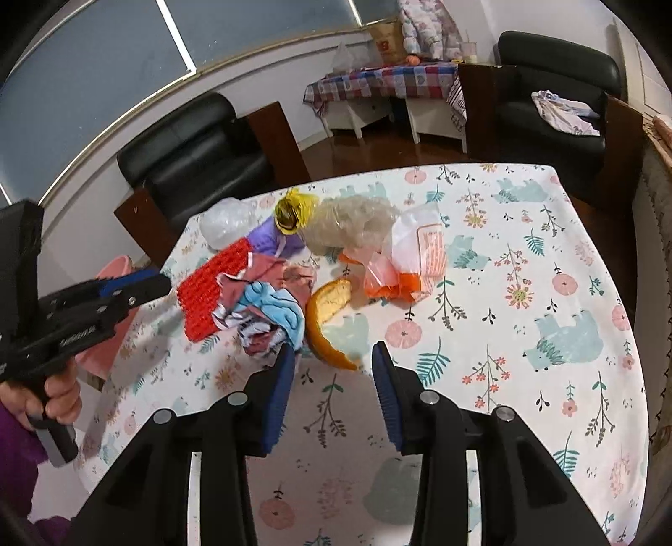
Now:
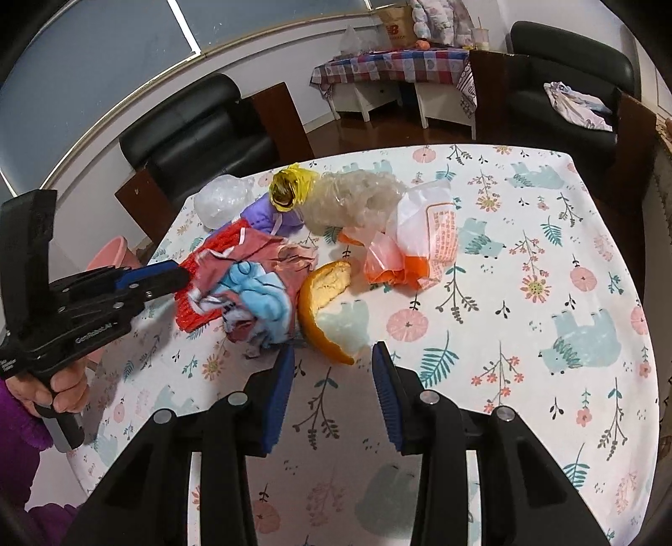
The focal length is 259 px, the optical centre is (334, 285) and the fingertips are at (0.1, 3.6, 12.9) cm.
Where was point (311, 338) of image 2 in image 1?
[317, 348]
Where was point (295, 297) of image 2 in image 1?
[304, 310]
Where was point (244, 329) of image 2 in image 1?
[262, 342]
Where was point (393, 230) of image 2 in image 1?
[388, 250]
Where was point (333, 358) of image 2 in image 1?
[337, 364]
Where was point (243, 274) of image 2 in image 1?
[256, 293]
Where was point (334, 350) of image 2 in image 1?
[338, 358]
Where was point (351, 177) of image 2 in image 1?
[349, 202]
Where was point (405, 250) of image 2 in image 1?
[399, 268]
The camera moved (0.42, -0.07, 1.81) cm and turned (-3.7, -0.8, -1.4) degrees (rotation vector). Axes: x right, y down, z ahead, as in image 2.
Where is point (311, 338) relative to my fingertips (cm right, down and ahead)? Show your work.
Same point in image 1: (317, 348)
Lens distortion: small
Without the rotation = (317, 348) rotated by (3.7, 0.8, 1.4) degrees = (320, 330)
Parallax in x = 320 − 311 = 9 px, too small to triangulate
Depth ≈ 13.6 cm
Right of the camera = (x − centre x) × depth ÷ focal length = (311 − 334) × 13.6 ÷ 259 = -1.2 cm
Down from the camera = (y − centre y) × depth ÷ focal length = (338 − 285) × 13.6 ÷ 259 = 2.8 cm
From the fingertips = (right, down, depth) − fingertips = (-1.2, 2.8, 13.6) − (0.1, 3.6, 12.9) = (-1.3, -0.8, 0.7) cm
Between the fingers? maybe
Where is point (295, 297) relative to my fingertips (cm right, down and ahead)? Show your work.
Same point in image 1: (304, 310)
Lens distortion: too large to triangulate
Depth ≈ 14.0 cm
Right of the camera = (x − centre x) × depth ÷ focal length = (295 − 334) × 14.0 ÷ 259 = -2.1 cm
Down from the camera = (y − centre y) × depth ÷ focal length = (297 − 285) × 14.0 ÷ 259 = 0.6 cm
From the fingertips = (right, down, depth) − fingertips = (-2.1, 0.6, 14.0) − (0.1, 3.6, 12.9) = (-2.2, -3.0, 1.1) cm
Between the fingers? no
